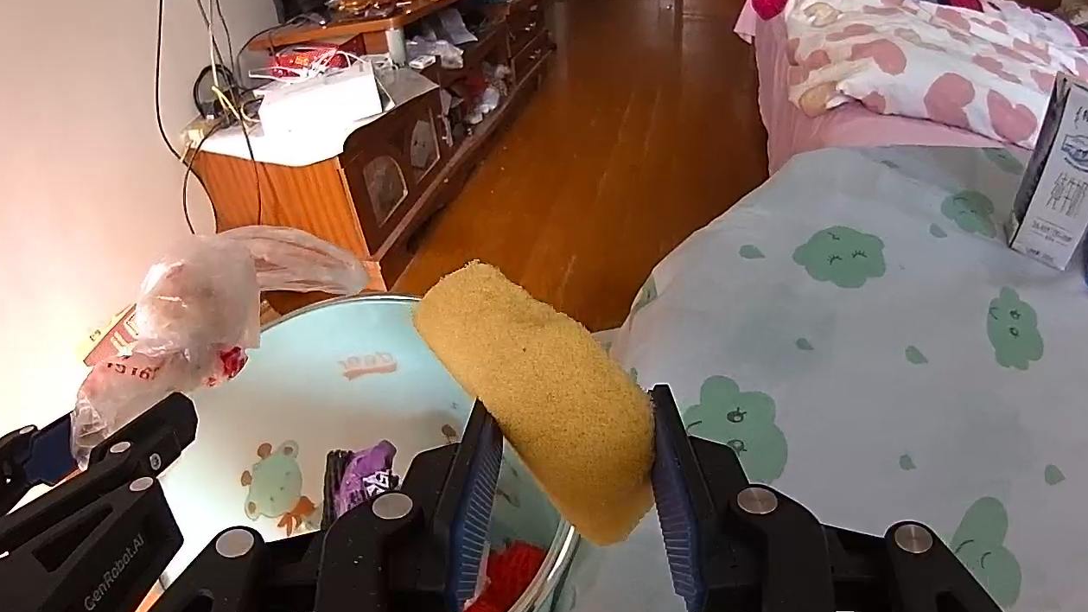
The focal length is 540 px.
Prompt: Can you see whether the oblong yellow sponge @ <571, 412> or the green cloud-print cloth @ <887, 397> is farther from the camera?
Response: the green cloud-print cloth

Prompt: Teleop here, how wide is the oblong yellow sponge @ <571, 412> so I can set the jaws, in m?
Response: about 0.027 m

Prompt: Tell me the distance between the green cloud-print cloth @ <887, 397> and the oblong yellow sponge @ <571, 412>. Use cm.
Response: about 17.8 cm

